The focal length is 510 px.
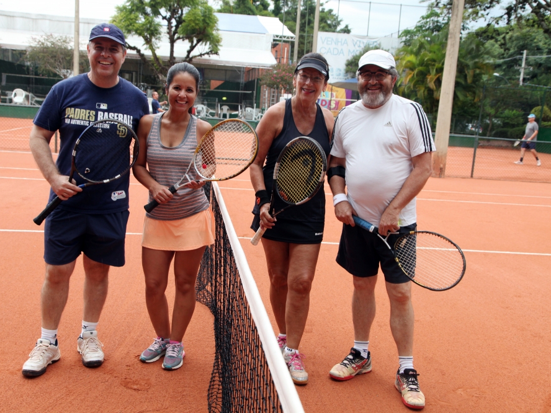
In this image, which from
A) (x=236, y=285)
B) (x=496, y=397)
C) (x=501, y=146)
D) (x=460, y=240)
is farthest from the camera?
(x=501, y=146)

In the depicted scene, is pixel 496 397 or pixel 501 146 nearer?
pixel 496 397

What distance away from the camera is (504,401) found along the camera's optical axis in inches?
134

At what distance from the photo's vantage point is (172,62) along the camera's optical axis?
32.0 m

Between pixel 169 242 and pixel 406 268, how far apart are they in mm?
1536

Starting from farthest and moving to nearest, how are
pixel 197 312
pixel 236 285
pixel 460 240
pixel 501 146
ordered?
1. pixel 501 146
2. pixel 460 240
3. pixel 197 312
4. pixel 236 285

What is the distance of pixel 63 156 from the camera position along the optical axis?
323cm

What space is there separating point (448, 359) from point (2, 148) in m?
14.9

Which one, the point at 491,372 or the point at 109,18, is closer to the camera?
the point at 491,372

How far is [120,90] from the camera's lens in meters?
3.32

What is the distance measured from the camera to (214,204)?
4.45m

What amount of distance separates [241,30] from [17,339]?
36528 mm

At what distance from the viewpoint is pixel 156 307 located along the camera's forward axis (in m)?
3.43

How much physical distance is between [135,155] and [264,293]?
87.4 inches

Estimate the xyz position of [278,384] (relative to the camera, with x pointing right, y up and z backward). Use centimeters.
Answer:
(1, -56, -159)

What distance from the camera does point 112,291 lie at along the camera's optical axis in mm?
4770

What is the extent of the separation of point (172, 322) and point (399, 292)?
1534mm

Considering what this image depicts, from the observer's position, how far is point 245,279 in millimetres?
2333

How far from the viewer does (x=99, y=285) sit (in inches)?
136

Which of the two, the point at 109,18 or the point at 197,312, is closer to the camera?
the point at 197,312

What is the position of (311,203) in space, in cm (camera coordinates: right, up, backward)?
(25, 2, -347)

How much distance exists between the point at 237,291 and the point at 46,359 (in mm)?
1460

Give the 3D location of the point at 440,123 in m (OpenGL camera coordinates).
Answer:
(4.85, 2.43, -14.99)
